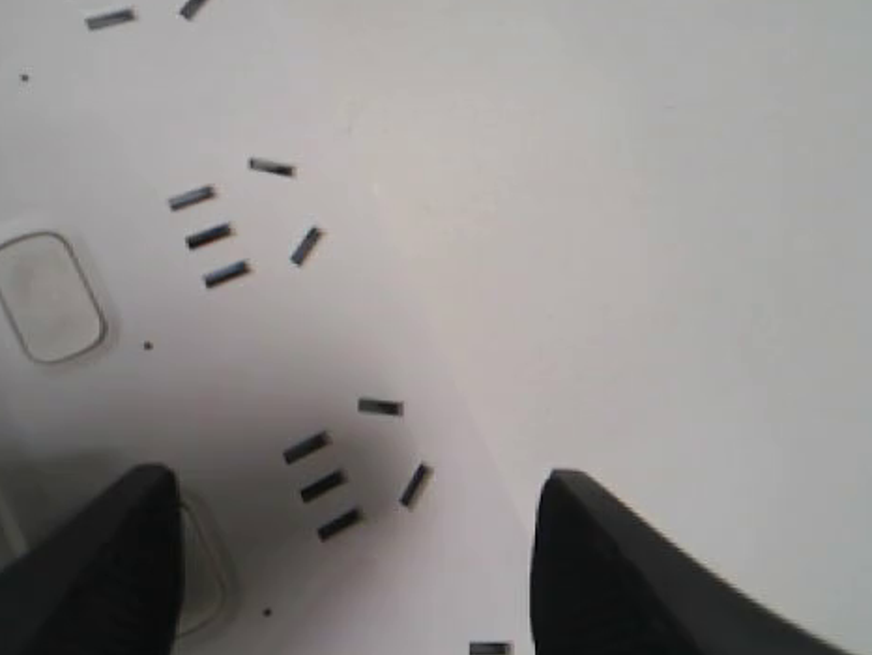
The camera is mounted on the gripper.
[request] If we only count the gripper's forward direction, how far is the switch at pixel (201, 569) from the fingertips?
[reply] About 10 mm
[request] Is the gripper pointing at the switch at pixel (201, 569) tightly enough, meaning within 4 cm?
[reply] Yes
